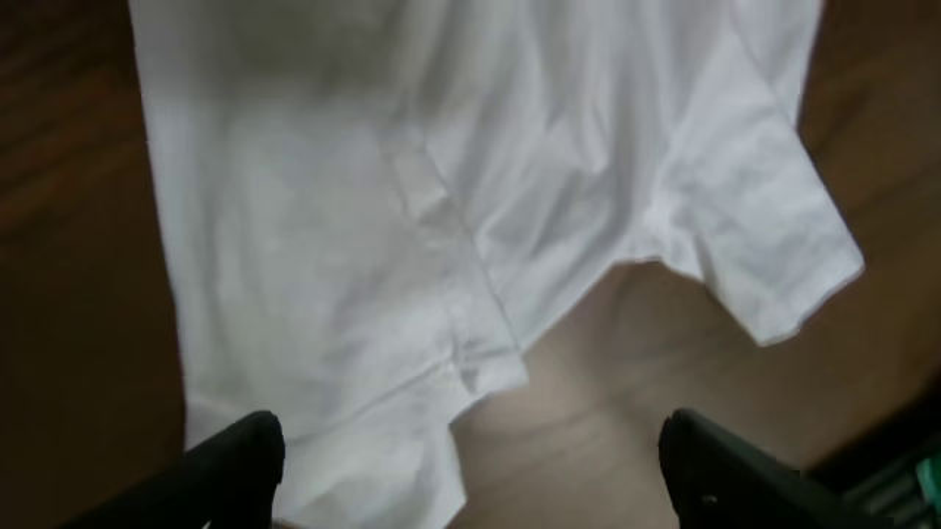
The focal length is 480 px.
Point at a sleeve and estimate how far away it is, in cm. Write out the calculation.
Position in the image: (765, 221)
Edges: (688, 111), (796, 328)
Size in pixels = sqrt((796 - 688)^2 + (328 - 111)^2) = 242 px
Real size ≈ 13.3 cm
Depth = focal length * real size / size in pixels = 480 * 13.3 / 242 = 26.4 cm
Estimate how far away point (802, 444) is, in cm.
30.5
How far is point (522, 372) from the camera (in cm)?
24.9
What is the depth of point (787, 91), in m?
0.25
